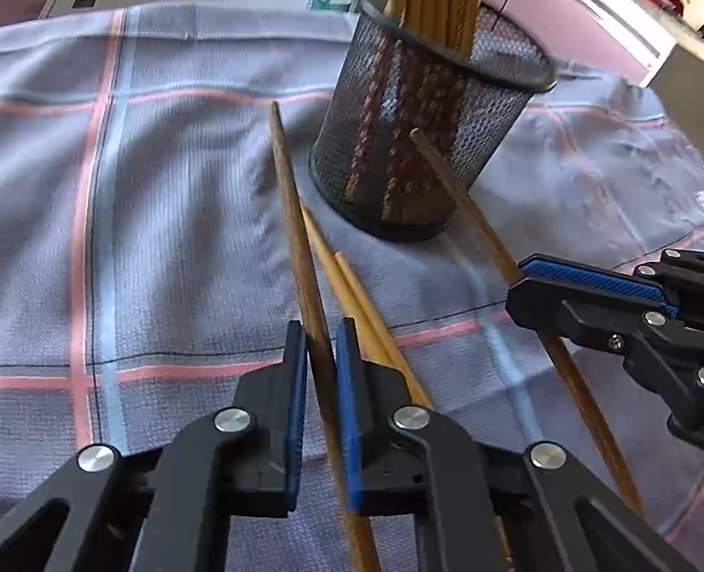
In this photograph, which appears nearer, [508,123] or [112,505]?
[112,505]

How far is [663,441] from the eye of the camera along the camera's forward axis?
0.636 feet

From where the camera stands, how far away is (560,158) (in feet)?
0.97

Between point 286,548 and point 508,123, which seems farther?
point 508,123

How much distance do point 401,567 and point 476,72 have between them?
17.1 centimetres

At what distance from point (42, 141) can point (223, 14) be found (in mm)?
162

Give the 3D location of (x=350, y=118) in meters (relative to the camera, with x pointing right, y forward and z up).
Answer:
(0.000, 0.173, 0.068)

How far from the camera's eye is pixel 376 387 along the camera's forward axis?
0.10m

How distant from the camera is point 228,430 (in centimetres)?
7.8

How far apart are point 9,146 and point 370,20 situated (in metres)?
0.18

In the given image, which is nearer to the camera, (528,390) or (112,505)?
(112,505)

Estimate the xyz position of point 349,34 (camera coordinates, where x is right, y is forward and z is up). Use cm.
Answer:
(0.1, 28.6, 18.1)

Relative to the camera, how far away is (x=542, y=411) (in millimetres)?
185

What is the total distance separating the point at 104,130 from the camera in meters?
0.18

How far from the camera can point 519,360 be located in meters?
0.19

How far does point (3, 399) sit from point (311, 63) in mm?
252

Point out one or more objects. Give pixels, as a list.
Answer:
- brown chopstick (290, 187)

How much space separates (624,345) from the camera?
0.377ft
